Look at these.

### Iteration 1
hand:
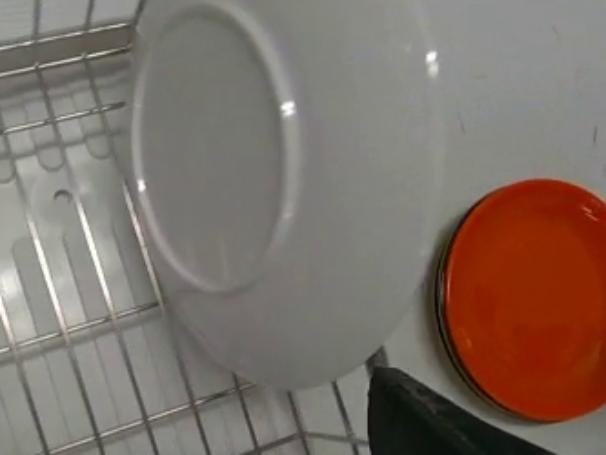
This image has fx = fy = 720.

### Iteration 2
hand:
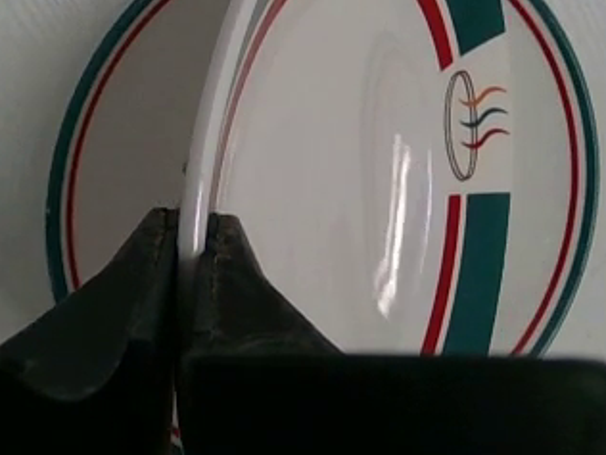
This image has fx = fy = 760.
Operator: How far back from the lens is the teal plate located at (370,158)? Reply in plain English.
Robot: It's roughly 219 mm from the lens.
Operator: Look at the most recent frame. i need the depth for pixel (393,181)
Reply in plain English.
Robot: Depth: 226 mm.
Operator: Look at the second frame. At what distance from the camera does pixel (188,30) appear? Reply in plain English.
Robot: 244 mm, roughly.
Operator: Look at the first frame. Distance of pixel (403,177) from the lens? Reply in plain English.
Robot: Estimated at 224 mm.
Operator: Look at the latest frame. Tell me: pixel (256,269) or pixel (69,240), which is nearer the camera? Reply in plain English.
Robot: That would be pixel (256,269).
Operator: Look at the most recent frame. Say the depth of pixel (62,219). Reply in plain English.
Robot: The camera is 245 mm from pixel (62,219).
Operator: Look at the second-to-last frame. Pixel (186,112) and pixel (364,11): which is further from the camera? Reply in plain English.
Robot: Pixel (186,112) is further.
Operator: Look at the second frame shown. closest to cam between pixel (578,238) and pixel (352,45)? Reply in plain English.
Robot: Pixel (352,45) is closer to the camera.
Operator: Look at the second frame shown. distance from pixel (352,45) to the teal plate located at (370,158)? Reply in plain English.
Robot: I'd say 34 mm.
